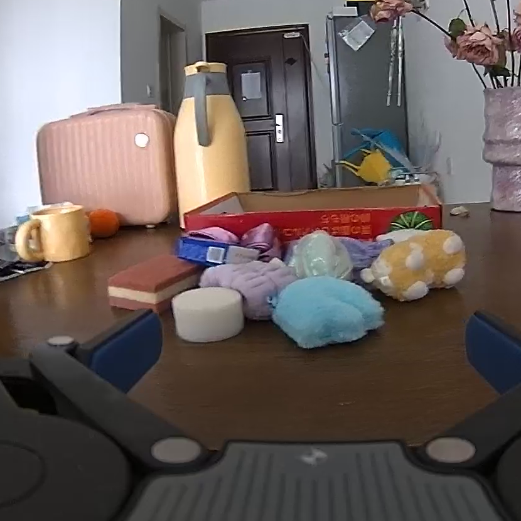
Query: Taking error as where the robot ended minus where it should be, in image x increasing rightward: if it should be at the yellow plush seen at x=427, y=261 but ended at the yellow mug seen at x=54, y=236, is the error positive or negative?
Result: negative
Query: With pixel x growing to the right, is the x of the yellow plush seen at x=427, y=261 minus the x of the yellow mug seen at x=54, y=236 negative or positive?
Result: positive
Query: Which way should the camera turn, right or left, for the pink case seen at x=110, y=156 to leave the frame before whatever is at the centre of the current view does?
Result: right
